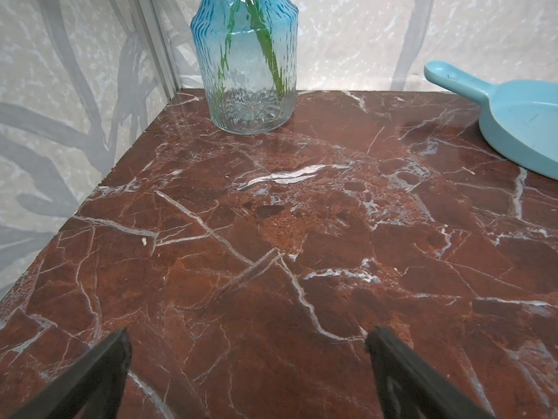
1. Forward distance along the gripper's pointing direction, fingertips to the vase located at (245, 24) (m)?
0.243
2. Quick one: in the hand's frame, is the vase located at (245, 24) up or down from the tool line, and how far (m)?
0.132 up
